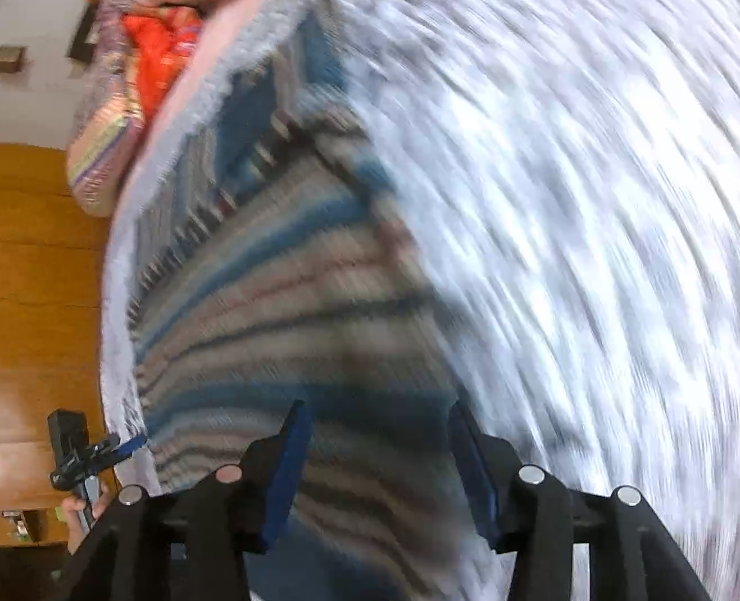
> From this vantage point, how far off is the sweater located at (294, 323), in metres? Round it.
0.23 metres
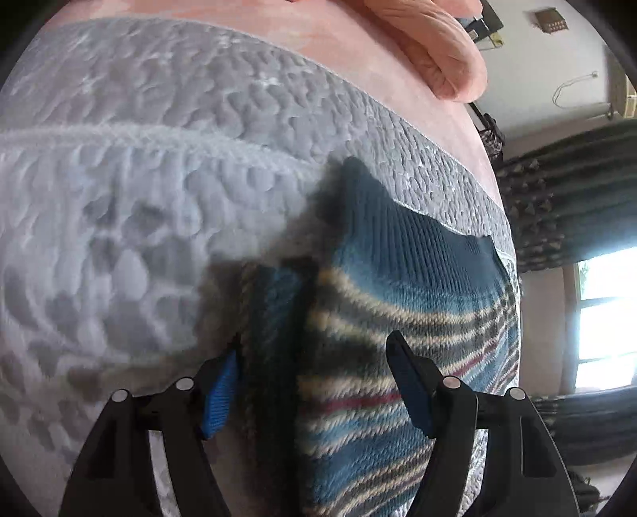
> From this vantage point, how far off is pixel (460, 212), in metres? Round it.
0.29 metres
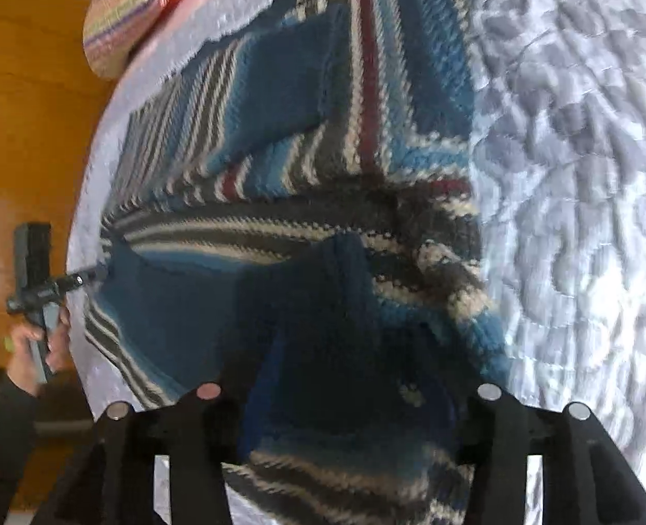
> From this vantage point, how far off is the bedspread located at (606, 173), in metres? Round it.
0.09 metres
